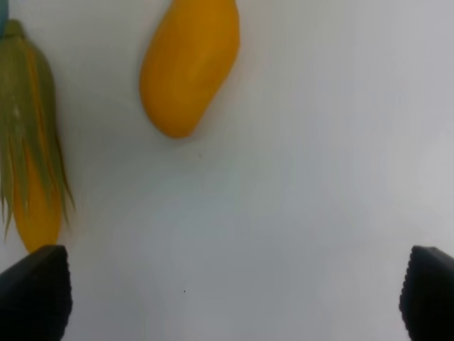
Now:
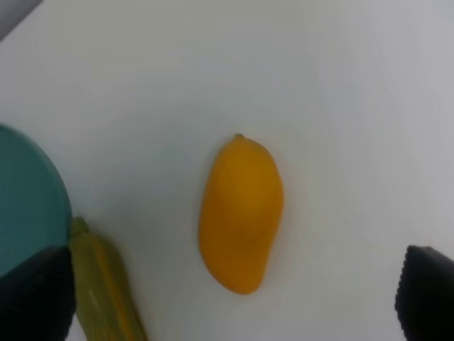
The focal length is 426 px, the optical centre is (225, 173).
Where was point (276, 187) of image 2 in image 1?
[234, 38]
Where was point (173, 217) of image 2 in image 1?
[119, 49]
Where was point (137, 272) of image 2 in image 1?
[69, 97]
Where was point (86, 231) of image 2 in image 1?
[21, 37]
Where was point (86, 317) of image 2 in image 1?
[3, 120]
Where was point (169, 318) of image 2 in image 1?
[92, 149]
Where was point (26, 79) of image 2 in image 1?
out of view
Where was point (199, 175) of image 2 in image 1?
[157, 13]
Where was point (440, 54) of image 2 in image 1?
out of view
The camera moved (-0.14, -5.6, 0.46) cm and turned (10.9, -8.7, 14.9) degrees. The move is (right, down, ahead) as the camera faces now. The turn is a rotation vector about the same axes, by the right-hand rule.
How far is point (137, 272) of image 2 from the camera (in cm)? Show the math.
Match in image 1: (69, 97)
Lens distortion: small
With the camera's turn undone = (69, 97) rotated by (-10.9, 8.7, -14.9) degrees = (136, 212)
Disparity in y = 212 - 272 = -60 px
Pixels from centre = 212 - 173 = 39 px
Depth = (focal length * move down - pixels from centre * move ahead) / disparity = (426 * (-5.6) - 39 * 0.46) / (-60) = (-2385.6 - 17.94) / (-60) = -2403.54 / (-60) = 40.1 cm
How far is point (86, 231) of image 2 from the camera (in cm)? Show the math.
Match in image 1: (21, 37)
Lens distortion: small
With the camera's turn undone = (21, 37) rotated by (-10.9, 8.7, -14.9) degrees = (85, 170)
Disparity in y = 170 - 231 = -61 px
Pixels from centre = 170 - 173 = -3 px
Depth = (focal length * move down - pixels from centre * move ahead) / disparity = (426 * (-5.6) - (-3) * 0.46) / (-61) = (-2385.6 - (-1.38)) / (-61) = -2384.22 / (-61) = 39.1 cm
